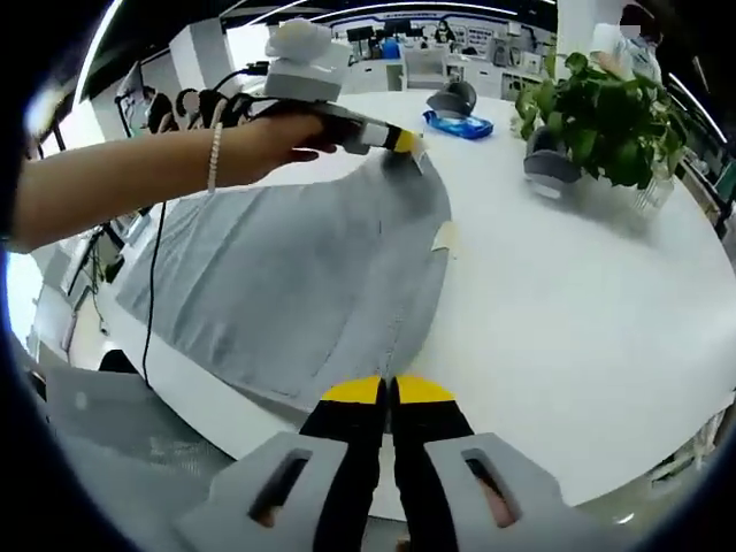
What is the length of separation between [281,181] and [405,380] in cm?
46.4

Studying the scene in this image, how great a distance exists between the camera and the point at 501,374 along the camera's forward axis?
19.5 centimetres

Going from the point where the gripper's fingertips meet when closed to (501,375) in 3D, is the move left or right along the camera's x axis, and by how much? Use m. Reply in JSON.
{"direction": "right", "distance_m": 0.104}

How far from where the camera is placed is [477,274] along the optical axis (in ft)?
0.871

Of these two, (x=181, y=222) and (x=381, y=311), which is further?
(x=181, y=222)

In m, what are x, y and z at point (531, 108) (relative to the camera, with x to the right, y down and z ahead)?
(0.321, -0.340, 0.357)

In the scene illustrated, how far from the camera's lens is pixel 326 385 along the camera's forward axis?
0.207 metres

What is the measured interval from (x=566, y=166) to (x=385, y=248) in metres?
0.316

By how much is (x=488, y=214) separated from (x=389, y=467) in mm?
335

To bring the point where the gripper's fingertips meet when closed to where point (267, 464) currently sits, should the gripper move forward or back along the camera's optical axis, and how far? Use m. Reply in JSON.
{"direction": "back", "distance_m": 0.083}

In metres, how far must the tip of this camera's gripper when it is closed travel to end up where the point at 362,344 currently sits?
0.104

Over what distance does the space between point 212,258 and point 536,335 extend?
46.5cm

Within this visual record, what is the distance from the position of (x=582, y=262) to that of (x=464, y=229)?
18.5cm

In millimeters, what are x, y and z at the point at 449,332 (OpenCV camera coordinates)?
(68, 63, 229)

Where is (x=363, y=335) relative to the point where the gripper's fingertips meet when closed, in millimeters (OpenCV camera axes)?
(-28, 10, 105)

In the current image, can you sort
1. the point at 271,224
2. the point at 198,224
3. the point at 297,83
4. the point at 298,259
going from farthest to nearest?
the point at 198,224 → the point at 271,224 → the point at 298,259 → the point at 297,83

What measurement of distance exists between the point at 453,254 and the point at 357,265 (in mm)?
117

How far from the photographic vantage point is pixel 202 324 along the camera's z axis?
0.843 ft

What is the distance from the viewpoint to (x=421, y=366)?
0.212m

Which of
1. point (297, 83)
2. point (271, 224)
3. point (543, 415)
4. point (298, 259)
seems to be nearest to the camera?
point (297, 83)

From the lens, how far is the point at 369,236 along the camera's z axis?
310 millimetres

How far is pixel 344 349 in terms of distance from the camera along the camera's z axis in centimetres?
22.8

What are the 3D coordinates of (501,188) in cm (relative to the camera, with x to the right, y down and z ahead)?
(20.6, -13.7, 36.0)

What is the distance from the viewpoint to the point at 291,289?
10.95 inches

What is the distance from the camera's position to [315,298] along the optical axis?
267mm

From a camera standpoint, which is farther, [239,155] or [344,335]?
[344,335]

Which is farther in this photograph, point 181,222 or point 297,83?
point 181,222
